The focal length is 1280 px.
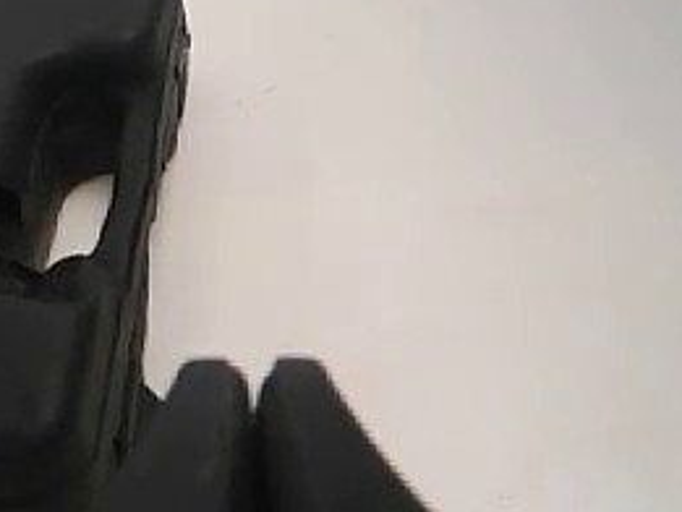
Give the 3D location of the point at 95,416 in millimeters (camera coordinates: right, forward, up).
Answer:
(-59, 311, -39)

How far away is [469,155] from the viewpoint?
47.2 cm

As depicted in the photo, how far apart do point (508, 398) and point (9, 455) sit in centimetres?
14.7

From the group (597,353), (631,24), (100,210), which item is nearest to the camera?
(597,353)

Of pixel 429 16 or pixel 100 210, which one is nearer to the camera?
pixel 100 210

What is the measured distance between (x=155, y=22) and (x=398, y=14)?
0.135 metres

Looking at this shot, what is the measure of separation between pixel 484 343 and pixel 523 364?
14 mm

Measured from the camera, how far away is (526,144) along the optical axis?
0.475 m

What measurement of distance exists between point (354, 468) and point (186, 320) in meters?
0.320

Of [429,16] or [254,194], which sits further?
[429,16]

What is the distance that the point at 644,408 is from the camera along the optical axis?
1.212 feet

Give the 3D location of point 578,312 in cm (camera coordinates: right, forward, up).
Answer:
(7.2, 40.2, -1.7)

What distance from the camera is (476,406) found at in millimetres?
374

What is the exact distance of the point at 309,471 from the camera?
96mm

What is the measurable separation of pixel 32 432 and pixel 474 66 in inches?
11.14

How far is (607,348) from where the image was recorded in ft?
1.275

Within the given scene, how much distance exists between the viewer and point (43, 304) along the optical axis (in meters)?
0.331

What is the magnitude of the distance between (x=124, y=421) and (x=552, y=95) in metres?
0.237

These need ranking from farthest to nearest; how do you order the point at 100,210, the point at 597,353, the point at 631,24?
the point at 631,24
the point at 100,210
the point at 597,353

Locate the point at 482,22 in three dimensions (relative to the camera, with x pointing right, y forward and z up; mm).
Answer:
(60, 549, 100)

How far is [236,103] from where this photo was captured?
1.684 ft

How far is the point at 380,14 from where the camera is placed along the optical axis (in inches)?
22.16
